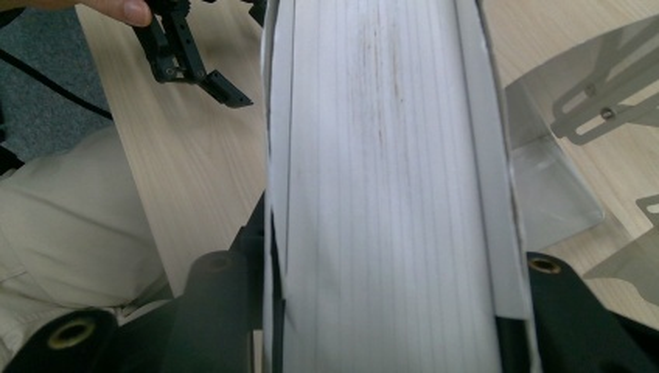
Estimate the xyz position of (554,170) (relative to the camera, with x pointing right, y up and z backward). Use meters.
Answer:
(0.195, 0.014, -0.291)

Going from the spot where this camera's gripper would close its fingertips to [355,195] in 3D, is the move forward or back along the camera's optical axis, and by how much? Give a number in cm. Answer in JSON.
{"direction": "back", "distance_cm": 3.9}

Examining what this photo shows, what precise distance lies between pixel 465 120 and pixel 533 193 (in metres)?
0.256

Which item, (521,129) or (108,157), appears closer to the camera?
(521,129)

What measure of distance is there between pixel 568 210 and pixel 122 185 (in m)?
0.408

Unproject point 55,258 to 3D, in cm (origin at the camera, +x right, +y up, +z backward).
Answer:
(-26.2, -7.0, -32.1)

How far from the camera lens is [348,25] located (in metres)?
0.083

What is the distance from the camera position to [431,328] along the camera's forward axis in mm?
66

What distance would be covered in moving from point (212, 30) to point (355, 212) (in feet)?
1.107

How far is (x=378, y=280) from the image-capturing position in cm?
6.9

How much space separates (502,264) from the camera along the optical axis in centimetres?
6.6

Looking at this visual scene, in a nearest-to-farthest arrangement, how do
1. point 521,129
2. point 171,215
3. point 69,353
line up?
point 69,353 → point 521,129 → point 171,215

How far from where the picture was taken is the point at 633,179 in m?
0.288

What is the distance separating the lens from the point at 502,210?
0.224 ft

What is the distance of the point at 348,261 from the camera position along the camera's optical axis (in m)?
0.070

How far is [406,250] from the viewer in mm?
70

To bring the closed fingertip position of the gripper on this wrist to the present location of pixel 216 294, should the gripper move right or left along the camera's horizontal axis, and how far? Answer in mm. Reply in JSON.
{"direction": "left", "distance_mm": 30}

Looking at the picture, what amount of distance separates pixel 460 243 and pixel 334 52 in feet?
0.172

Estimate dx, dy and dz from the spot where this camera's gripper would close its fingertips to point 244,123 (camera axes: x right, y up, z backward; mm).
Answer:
(-86, 64, -199)

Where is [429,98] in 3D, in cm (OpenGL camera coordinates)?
(2.3, 2.0, -7.7)

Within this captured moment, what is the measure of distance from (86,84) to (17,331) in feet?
3.546

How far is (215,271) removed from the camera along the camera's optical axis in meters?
0.070

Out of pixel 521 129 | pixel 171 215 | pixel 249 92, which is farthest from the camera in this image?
pixel 249 92

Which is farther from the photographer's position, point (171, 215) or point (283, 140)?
point (171, 215)

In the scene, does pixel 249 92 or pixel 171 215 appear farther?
pixel 249 92

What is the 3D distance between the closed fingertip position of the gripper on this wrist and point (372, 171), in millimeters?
40

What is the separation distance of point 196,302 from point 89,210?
335 mm
